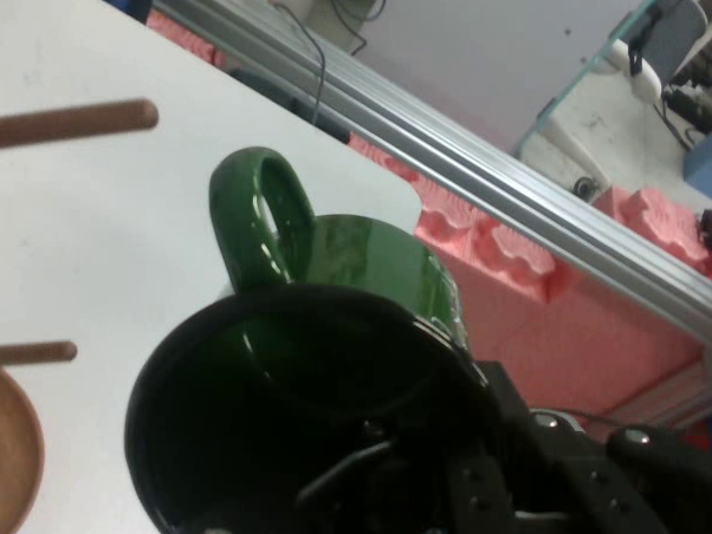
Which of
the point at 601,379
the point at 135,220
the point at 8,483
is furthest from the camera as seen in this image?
the point at 601,379

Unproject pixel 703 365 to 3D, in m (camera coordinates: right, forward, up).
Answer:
(0.532, 1.108, -0.152)

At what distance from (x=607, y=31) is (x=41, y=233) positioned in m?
0.78

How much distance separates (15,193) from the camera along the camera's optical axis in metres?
0.53

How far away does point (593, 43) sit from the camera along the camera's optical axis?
98.8cm

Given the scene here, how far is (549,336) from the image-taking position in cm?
117.3

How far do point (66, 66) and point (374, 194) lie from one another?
29.7 cm

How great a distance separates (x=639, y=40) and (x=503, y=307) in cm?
46.0

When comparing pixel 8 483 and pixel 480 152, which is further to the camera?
pixel 480 152

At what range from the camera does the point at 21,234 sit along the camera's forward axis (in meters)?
0.51

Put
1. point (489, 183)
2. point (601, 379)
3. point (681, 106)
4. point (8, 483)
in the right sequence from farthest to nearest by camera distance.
point (681, 106)
point (601, 379)
point (489, 183)
point (8, 483)

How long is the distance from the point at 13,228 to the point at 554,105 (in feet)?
2.62

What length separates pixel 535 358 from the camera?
1220 mm

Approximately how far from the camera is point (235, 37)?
0.89 metres

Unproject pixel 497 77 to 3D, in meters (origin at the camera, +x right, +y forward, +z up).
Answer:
(0.206, 1.045, 0.277)

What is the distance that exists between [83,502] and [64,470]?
0.075 ft

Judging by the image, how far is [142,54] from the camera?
0.67 m

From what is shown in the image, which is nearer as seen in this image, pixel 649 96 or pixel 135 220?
pixel 135 220

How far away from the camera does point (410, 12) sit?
39.62 inches

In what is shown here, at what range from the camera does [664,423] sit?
1161 millimetres

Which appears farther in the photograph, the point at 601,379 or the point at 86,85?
the point at 601,379

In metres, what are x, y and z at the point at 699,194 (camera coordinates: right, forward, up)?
(1.151, 2.420, 0.244)

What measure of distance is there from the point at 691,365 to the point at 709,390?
0.182 feet
